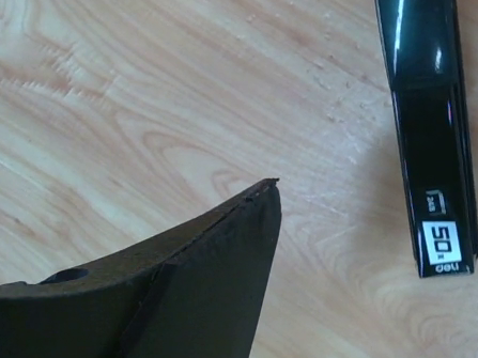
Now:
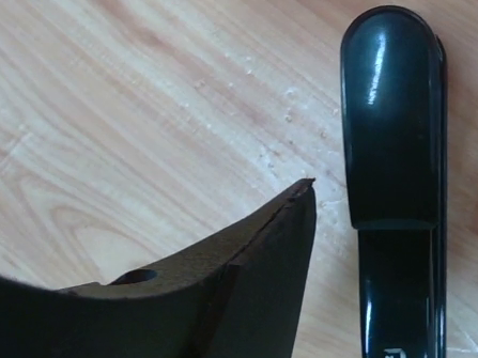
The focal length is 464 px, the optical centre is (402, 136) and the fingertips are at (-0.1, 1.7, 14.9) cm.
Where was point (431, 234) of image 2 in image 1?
[452, 88]
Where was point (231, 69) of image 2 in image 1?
[276, 3]
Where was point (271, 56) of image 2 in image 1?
out of view
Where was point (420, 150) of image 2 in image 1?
[438, 19]
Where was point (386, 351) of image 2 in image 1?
[427, 193]
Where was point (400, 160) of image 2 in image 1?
[423, 32]
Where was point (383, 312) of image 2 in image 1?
[423, 162]
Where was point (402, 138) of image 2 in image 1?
[423, 10]
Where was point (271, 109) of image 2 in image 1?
[312, 31]
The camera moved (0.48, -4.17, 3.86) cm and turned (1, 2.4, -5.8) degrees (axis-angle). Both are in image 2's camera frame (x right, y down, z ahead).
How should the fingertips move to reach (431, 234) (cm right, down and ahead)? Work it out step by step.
Same point in image 1: (452, 88)
Lens distortion: small
Corrected for the turn = (452, 88) rotated by (-1, -2.4, 5.8) degrees = (437, 101)
Disparity in y = 101 − 234 = -133 px
Pixels from centre = 101 − 136 = -35 px
Depth = (focal length × move down − pixels from centre × move ahead) ÷ disparity = (464 × (-4.17) − (-35) × 3.86) ÷ (-133) = (-1934.88 − (-135.1)) ÷ (-133) = -1799.78 ÷ (-133) = 13.5 cm
Right of the camera = (x − centre x) × depth ÷ focal length = (431 − 402) × 13.5 ÷ 464 = 0.8 cm
Down from the camera = (y − centre y) × depth ÷ focal length = (234 − 136) × 13.5 ÷ 464 = 2.9 cm
From the fingertips = (right, down, depth) − fingertips = (0.8, 2.9, 13.5) − (-0.1, 1.7, 14.9) = (0.9, 1.2, -1.4) cm
Would the fingertips close on that exact spot? yes
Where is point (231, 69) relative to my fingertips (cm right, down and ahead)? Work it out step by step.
Same point in image 1: (276, 3)
Lens distortion: small
Corrected for the turn = (276, 3) rotated by (-1, -2.4, 5.8) degrees = (269, -3)
Disparity in y = -3 − 69 = -72 px
Pixels from centre = -3 − 136 = -139 px
Depth = (focal length × move down − pixels from centre × move ahead) ÷ disparity = (464 × (-4.17) − (-139) × 3.86) ÷ (-72) = (-1934.88 − (-536.54)) ÷ (-72) = -1398.34 ÷ (-72) = 19.4 cm
Right of the camera = (x − centre x) × depth ÷ focal length = (231 − 402) × 19.4 ÷ 464 = -7.1 cm
Down from the camera = (y − centre y) × depth ÷ focal length = (69 − 136) × 19.4 ÷ 464 = -2.8 cm
From the fingertips = (right, down, depth) − fingertips = (-7.1, -2.8, 19.4) − (-0.1, 1.7, 14.9) = (-7.0, -4.5, 4.5) cm
Would the fingertips close on that exact spot? no
